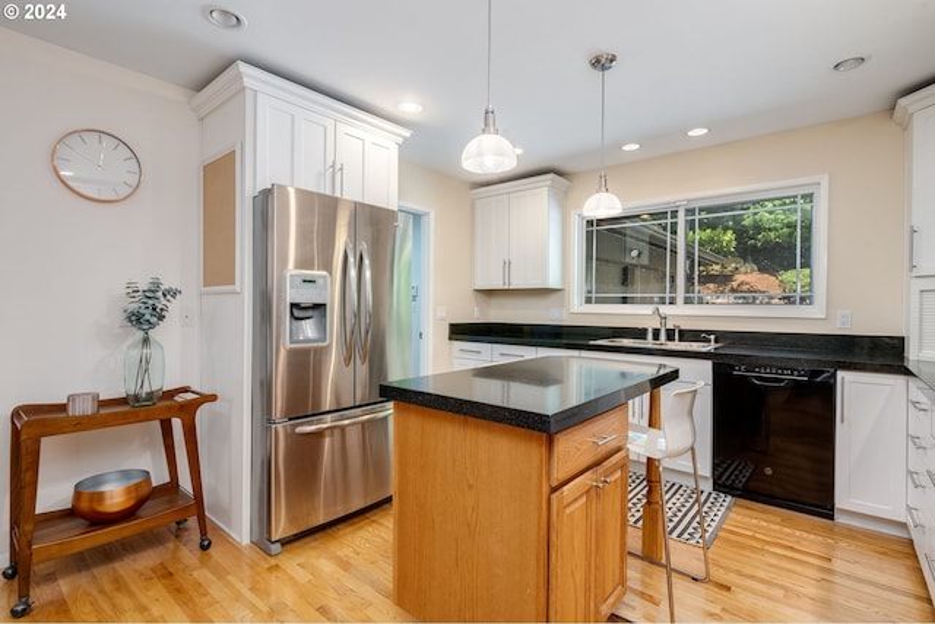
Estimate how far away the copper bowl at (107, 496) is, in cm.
207.4
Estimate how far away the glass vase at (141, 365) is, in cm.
222.5
